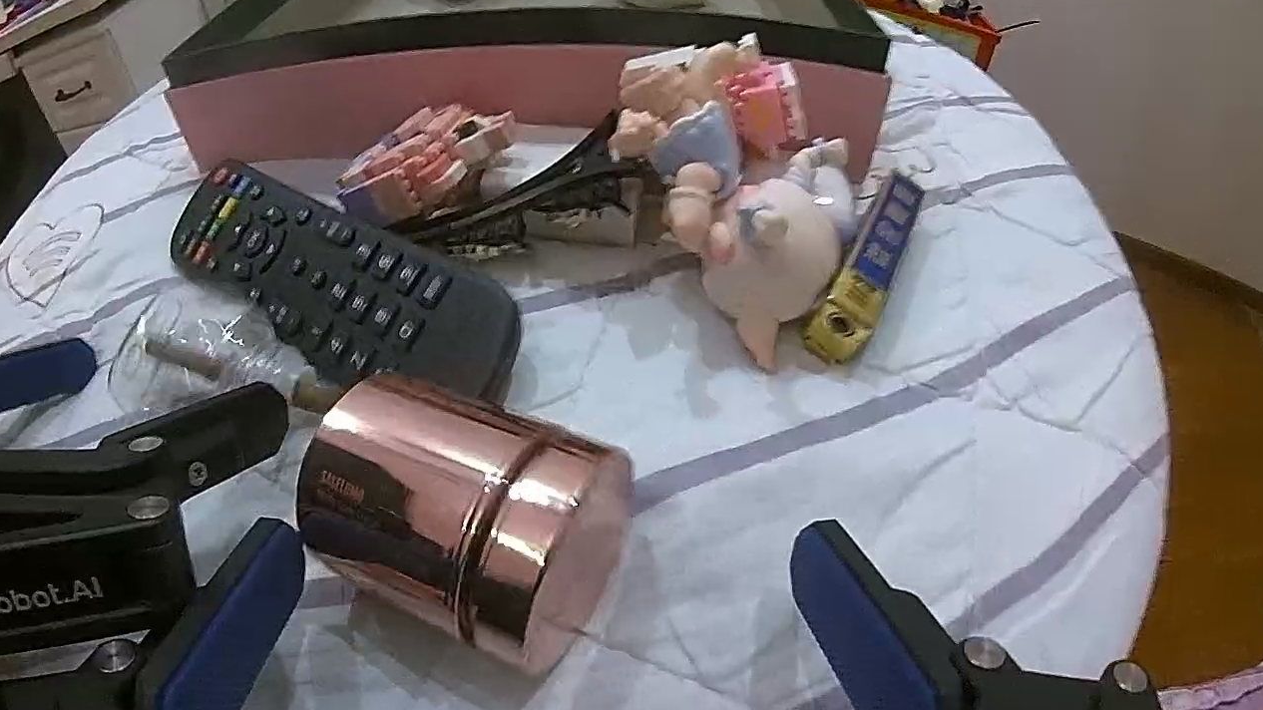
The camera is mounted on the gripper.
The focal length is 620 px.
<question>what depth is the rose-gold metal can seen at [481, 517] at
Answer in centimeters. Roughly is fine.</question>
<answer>About 9 centimeters.</answer>
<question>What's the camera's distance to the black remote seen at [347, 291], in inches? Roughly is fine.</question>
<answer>About 6 inches.</answer>
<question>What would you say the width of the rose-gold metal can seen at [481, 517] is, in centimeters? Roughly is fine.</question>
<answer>About 4 centimeters.</answer>
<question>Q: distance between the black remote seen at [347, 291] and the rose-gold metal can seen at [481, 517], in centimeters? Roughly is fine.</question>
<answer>About 9 centimeters.</answer>
